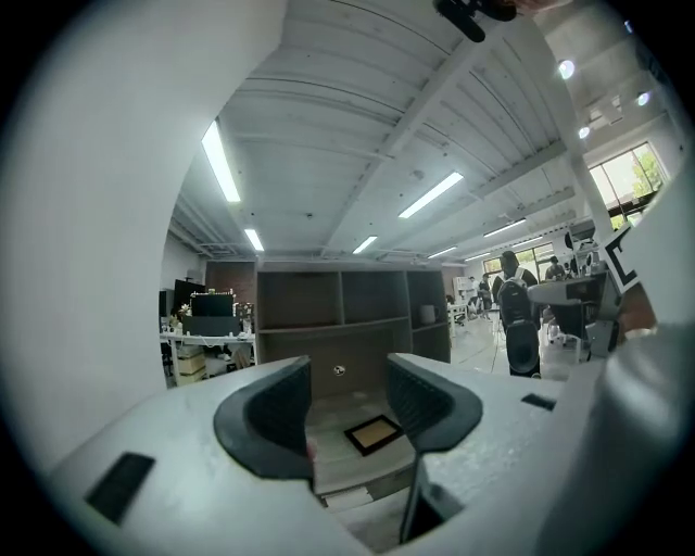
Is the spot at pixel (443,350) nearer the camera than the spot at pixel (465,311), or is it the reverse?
The spot at pixel (443,350)
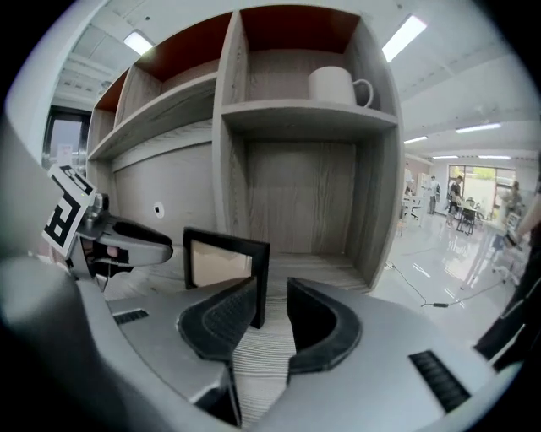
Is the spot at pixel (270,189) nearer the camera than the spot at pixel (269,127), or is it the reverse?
The spot at pixel (269,127)
